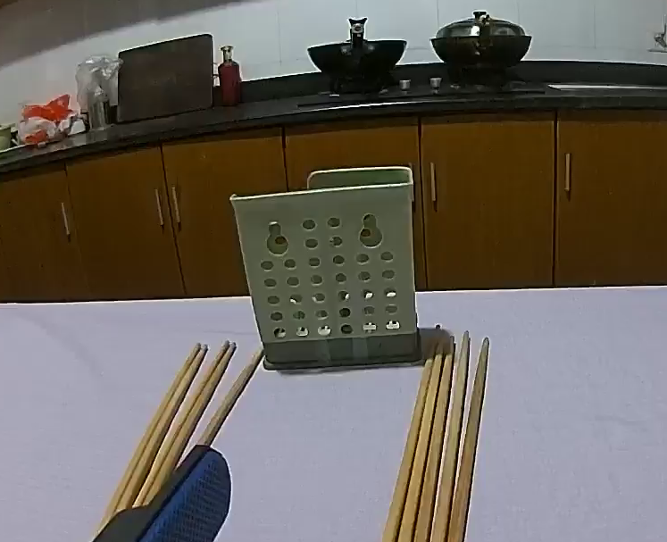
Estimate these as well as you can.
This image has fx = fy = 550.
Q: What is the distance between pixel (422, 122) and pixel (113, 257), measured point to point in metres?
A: ~1.06 m
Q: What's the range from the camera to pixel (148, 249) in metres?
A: ~1.69 m
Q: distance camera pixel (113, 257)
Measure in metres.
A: ~1.72 m
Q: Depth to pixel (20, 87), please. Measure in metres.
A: ~2.16 m
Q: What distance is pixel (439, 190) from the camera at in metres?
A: ~1.50 m
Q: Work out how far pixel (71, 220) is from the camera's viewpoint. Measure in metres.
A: ~1.70 m
